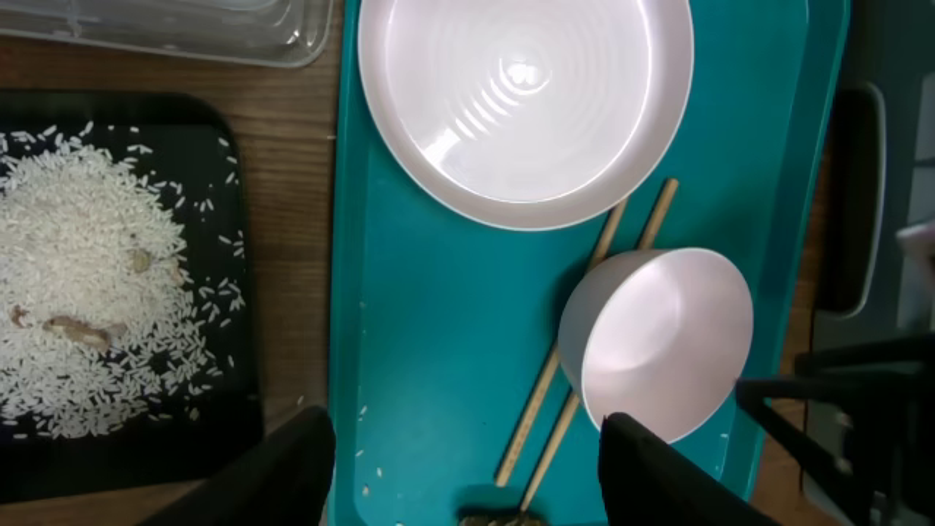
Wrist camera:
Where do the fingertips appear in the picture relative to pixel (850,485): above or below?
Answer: Above
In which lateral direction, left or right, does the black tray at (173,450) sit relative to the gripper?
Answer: left
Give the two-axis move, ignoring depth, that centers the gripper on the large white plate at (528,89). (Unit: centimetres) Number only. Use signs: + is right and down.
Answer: (3.4, -4.3)
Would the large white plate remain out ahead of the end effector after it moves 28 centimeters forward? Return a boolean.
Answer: False
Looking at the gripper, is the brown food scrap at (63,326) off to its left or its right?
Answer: left
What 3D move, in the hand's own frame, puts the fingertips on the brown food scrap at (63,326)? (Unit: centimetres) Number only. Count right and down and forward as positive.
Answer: (-20.9, 6.3, 13.2)
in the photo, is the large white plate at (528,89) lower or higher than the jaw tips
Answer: Higher
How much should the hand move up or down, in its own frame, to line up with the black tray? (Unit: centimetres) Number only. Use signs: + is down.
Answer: 13.5
